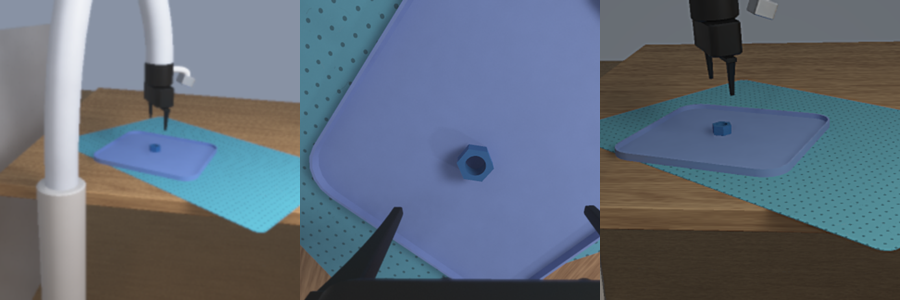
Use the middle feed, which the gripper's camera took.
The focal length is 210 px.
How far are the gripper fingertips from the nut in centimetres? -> The gap is 6.5 cm.
